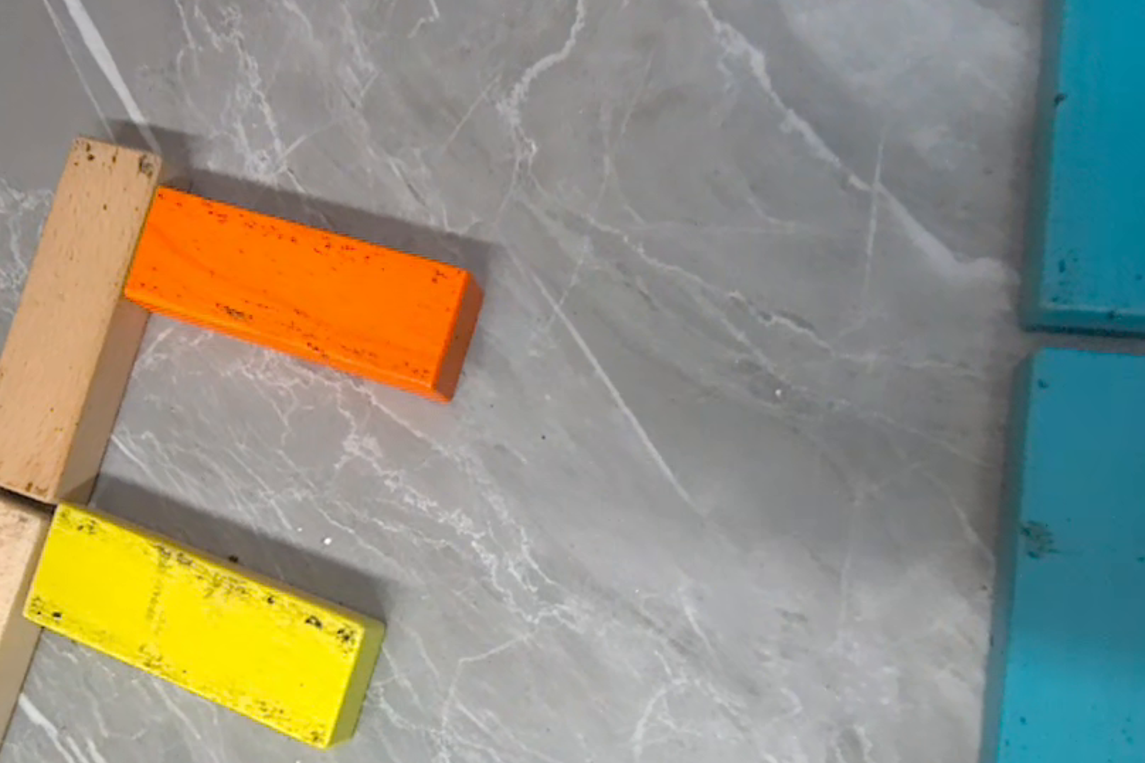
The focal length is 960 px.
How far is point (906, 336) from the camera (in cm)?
21.9
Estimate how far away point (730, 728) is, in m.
0.22
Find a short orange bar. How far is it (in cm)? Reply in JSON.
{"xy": [363, 307], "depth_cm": 23.3}
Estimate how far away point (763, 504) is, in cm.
22.1
